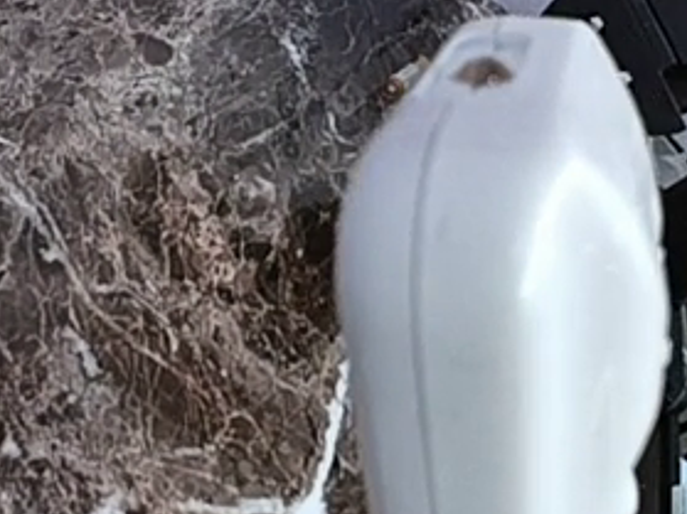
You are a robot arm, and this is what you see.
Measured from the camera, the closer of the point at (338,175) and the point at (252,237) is the point at (252,237).
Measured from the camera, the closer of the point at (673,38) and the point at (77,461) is the point at (77,461).
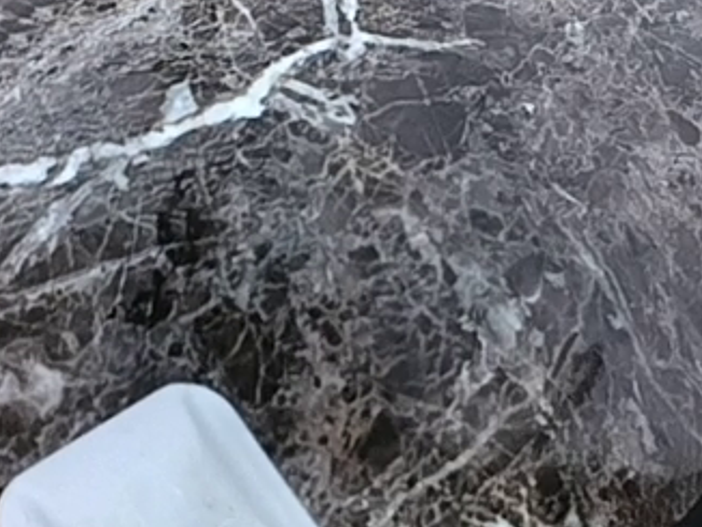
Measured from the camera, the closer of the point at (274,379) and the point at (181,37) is the point at (274,379).
